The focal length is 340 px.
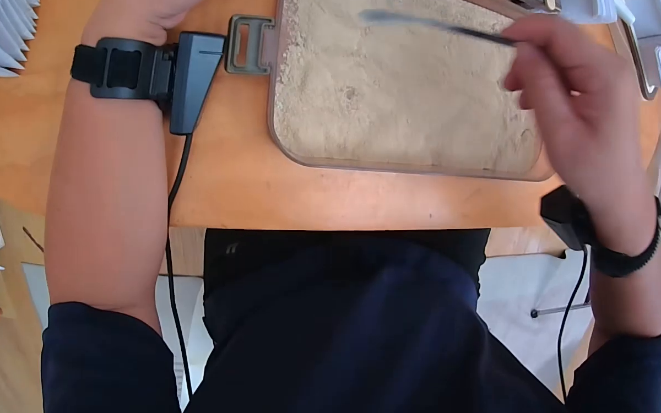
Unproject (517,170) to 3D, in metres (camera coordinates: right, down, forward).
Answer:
(0.190, -0.034, 0.307)

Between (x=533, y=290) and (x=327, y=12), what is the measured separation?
1.54 metres

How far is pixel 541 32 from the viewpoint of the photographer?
0.445 ft

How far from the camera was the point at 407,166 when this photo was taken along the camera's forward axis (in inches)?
10.87

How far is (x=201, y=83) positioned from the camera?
198 mm

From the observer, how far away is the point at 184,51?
180mm

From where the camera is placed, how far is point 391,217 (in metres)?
0.30

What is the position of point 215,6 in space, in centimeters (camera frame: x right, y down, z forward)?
(-8.5, -14.9, 21.2)

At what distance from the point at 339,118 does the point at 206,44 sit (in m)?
0.12

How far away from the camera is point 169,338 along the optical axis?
31.0 cm

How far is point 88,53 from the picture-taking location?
0.473ft

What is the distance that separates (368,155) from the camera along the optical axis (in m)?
0.26

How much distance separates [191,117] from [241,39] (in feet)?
0.20

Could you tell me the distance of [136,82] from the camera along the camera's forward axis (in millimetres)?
165

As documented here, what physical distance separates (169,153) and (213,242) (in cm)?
19.4

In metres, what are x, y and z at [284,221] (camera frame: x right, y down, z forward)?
(-0.038, 0.013, 0.279)

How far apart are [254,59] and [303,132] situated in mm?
69
